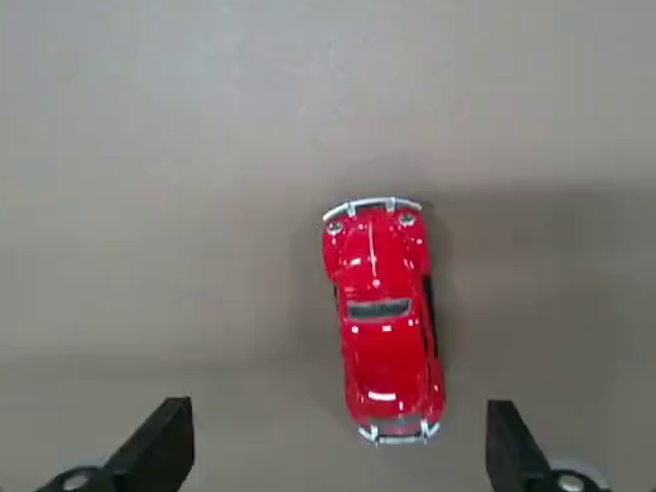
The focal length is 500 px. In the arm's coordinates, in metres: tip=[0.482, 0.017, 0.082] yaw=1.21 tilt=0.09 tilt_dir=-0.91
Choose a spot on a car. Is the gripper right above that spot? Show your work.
Car: at (382, 318)
Going straight down, the gripper lands at: (357, 345)
Offset right in the picture ≈ 0.010 m
Offset up in the picture ≈ 0.011 m
Picture right, in the arm's axes = (cos(yaw), sin(yaw)) = (cos(1.21), sin(1.21)) = (0.353, 0.936)
Picture up, in the arm's axes = (-sin(yaw), cos(yaw)) = (-0.936, 0.353)
Move = offset right × picture right + offset up × picture up = 0.010 × (0.353, 0.936) + 0.011 × (-0.936, 0.353) = (-0.007, 0.013) m
Target = tip + move = (0.482, 0.017) + (-0.007, 0.013) = (0.475, 0.030) m
Distance to move = √((-0.007)² + 0.013²) = 0.015 m
Lined up (within 0.02 m)? 0.015 < 0.02, so yes
